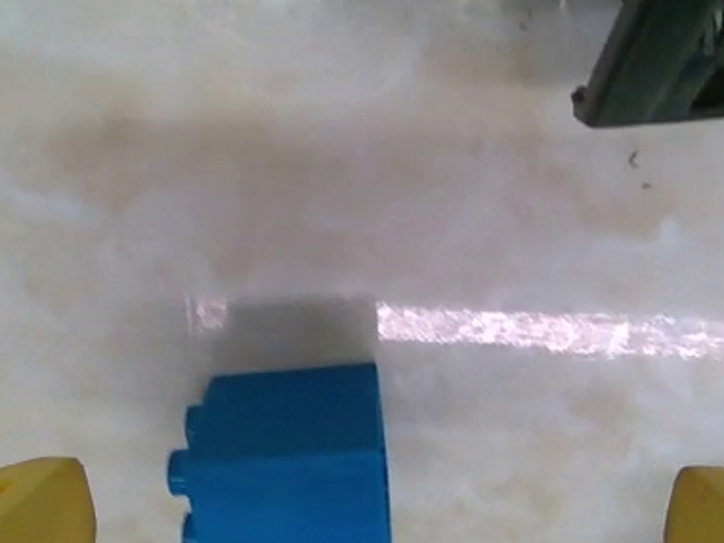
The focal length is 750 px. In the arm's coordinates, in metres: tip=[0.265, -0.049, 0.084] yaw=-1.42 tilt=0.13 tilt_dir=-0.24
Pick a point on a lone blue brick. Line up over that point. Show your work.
Lone blue brick: at (289, 473)
Where the gripper would land: (362, 273)
Error right in the image ≈ -0.015 m
Error up in the image ≈ -0.029 m
Image right, in the arm's axes = (cos(yaw), sin(yaw)) = (cos(-1.42), sin(-1.42)) = (0.150, -0.989)
Image up, in the arm's axes = (-sin(yaw), cos(yaw)) = (0.989, 0.150)
Move = error right × image right + error up × image up = -0.015 × (0.150, -0.989) + (-0.029) × (0.989, 0.150) = (-0.031, 0.010) m
New position = tip + move = (0.265, -0.049) + (-0.031, 0.010) = (0.234, -0.039) m
Distance to move = √((-0.031)² + 0.010²) = 0.033 m
Lined up to begin with (within 0.02 m)? 0.033 ≥ 0.02, so no
